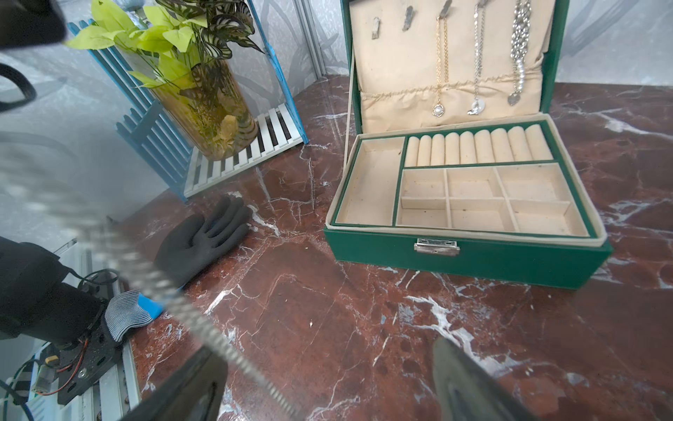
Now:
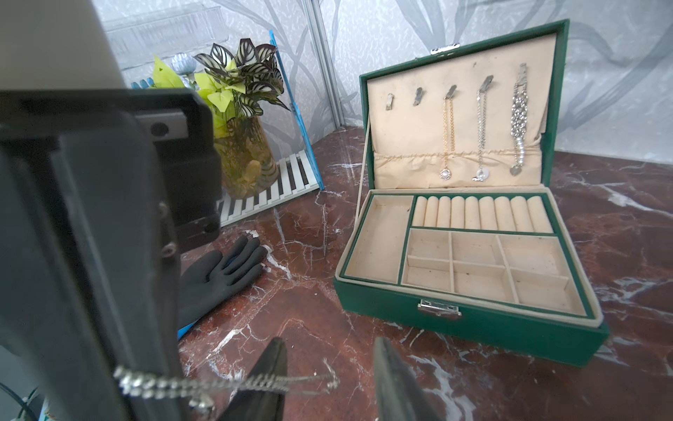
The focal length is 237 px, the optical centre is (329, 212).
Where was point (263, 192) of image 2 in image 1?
[242, 150]
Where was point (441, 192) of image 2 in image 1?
[434, 130]
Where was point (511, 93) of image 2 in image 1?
[513, 6]
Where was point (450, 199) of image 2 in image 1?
[444, 136]
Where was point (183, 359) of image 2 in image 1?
[174, 324]
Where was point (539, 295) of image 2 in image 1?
[539, 223]
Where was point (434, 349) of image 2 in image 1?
[430, 288]
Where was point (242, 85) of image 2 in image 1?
[203, 18]
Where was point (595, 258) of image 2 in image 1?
[591, 185]
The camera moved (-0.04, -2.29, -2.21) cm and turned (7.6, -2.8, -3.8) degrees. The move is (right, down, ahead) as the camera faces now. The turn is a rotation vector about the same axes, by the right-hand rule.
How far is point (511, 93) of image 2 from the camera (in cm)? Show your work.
Match in image 1: (513, 6)
Lens distortion: small, but non-square pixels can throw off triangulation
Depth by eye ≈ 29.6 cm
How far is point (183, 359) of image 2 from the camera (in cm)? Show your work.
Match in image 1: (174, 324)
Lens distortion: small, but non-square pixels can throw off triangulation
Depth by eye ≈ 32.4 cm
